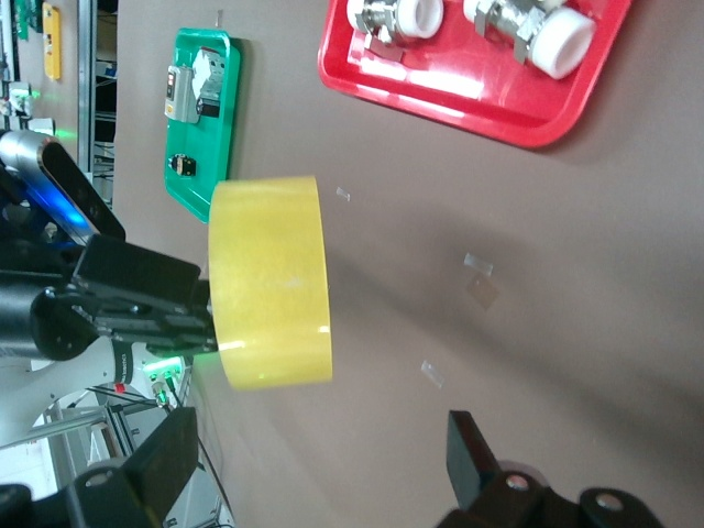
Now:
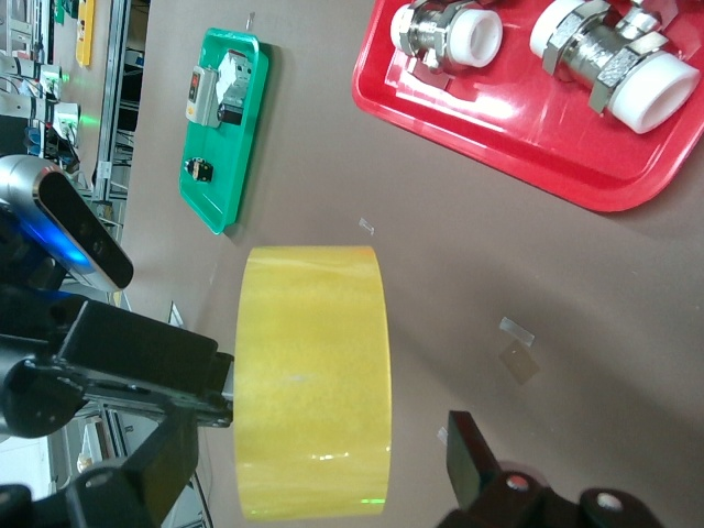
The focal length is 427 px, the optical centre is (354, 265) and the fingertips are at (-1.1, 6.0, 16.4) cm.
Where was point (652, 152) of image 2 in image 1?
[568, 93]
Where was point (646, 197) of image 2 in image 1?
[564, 130]
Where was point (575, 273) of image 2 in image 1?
[519, 205]
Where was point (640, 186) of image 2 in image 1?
[560, 122]
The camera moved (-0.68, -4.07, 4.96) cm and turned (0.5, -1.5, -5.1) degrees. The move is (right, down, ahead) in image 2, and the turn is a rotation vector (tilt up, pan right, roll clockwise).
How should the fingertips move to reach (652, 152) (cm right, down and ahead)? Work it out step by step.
Match in image 1: (568, 93)
Lens distortion: small
With the camera's turn undone = (568, 93) rotated by (-0.5, 1.5, 5.1) degrees = (596, 115)
Shift in x = 596 - 652 = -56 px
Pixels from centre = 596 - 354 = 242 px
Depth = (focal length * move right - pixels from centre * move ahead) / shift = (427 * (-0.68) - 242 * 4.96) / (-56) = (-290.36 - 1200.32) / (-56) = -1490.68 / (-56) = 26.6 cm
Right of the camera: about 18.8 cm
Down from the camera: about -7.2 cm
From the fingertips = (right, down, depth) - fingertips = (18.8, -7.2, 26.6) - (-1.1, 6.0, 16.4) = (19.9, -13.2, 10.2) cm
Is that point where the fingertips would close? no
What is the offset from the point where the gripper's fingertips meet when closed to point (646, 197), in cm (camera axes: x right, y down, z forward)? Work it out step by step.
Match in image 1: (564, 130)
Lens distortion: small
With the camera's turn undone = (564, 130) rotated by (-0.5, 1.5, 5.1) degrees = (589, 152)
Shift in x = 589 - 646 = -57 px
Pixels from centre = 589 - 354 = 235 px
Depth = (focal length * move right - pixels from centre * move ahead) / shift = (427 * (-0.68) - 235 * 4.96) / (-57) = (-290.36 - 1165.6) / (-57) = -1455.96 / (-57) = 25.5 cm
Right of the camera: about 17.6 cm
Down from the camera: about -4.2 cm
From the fingertips = (right, down, depth) - fingertips = (17.6, -4.2, 25.5) - (-1.1, 6.0, 16.4) = (18.7, -10.2, 9.1) cm
Is that point where the fingertips would close? no
